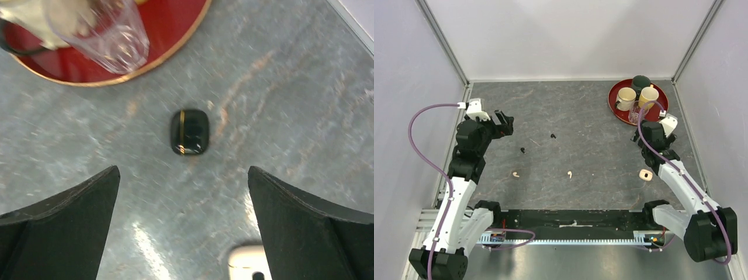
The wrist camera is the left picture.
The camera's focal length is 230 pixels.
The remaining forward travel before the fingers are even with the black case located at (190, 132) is 8.6 cm.
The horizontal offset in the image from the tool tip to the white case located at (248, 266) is 6.3 cm right.
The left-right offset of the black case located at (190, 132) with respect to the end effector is 0.7 cm right.
